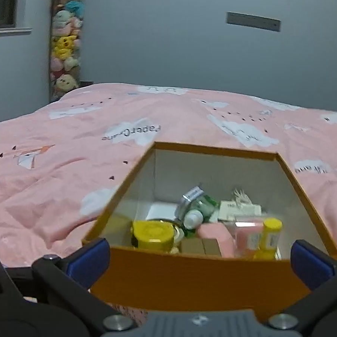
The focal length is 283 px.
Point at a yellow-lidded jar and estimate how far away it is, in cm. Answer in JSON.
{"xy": [154, 233], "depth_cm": 34.0}
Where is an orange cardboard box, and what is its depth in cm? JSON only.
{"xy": [198, 278], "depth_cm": 20.8}
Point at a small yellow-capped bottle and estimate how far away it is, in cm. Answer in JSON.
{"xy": [271, 235], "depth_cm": 31.3}
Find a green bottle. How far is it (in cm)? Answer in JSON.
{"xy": [201, 207], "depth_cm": 38.8}
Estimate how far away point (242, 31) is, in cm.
198.1
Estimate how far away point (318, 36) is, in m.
1.93
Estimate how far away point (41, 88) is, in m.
1.97
